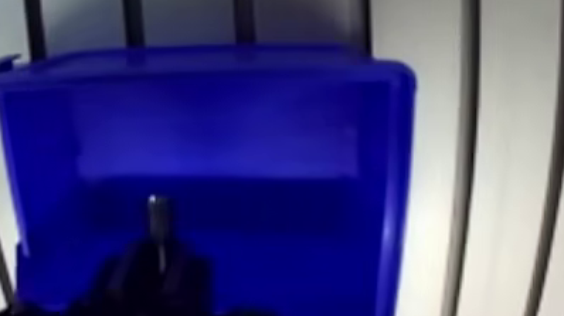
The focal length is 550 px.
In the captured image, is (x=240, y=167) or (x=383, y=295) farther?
(x=240, y=167)

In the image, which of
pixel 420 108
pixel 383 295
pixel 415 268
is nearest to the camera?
pixel 383 295

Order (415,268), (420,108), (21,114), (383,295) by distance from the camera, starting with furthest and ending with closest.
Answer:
(415,268), (420,108), (21,114), (383,295)

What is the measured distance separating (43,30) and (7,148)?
64 millimetres

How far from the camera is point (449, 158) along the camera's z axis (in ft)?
0.809

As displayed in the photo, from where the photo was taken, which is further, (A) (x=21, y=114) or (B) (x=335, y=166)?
(B) (x=335, y=166)

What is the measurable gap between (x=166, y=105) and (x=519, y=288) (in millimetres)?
204

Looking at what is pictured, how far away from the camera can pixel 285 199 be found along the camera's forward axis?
0.251 m

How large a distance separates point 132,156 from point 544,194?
203 mm

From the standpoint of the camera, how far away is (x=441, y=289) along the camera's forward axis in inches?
10.58

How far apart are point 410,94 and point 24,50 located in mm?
181

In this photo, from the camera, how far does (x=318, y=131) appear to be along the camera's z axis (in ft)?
0.792

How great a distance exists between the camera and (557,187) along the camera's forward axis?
25.3cm

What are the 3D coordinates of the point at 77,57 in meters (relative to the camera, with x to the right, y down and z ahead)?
(-0.090, -0.046, 0.227)

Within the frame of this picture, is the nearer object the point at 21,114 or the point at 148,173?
the point at 21,114

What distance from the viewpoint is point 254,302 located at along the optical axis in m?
0.205

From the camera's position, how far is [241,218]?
254 mm

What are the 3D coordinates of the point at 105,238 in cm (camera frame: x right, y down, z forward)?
(-8.6, 3.9, 25.4)

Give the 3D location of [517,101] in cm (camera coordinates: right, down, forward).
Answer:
(11.0, -2.8, 23.7)

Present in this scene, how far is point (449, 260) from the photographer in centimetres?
27.0

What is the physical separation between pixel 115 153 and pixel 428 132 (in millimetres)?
146

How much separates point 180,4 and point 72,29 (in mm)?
53

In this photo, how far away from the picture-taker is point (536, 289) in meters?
0.272
